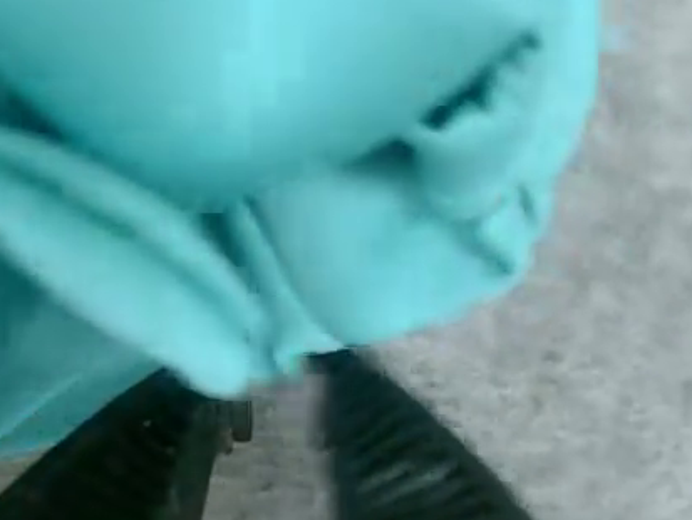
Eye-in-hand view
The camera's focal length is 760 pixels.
Q: Between the spot at x=659, y=435 and the spot at x=362, y=252, which is nearer the lens?
A) the spot at x=659, y=435
B) the spot at x=362, y=252
A: B
Q: Between the spot at x=216, y=468 and the spot at x=438, y=433, which is nearer the lens?
A) the spot at x=216, y=468
B) the spot at x=438, y=433
A: B
Q: I want to know how far the spot at x=679, y=195 is from the camera.
A) 111 millimetres
B) 70 millimetres
A: A
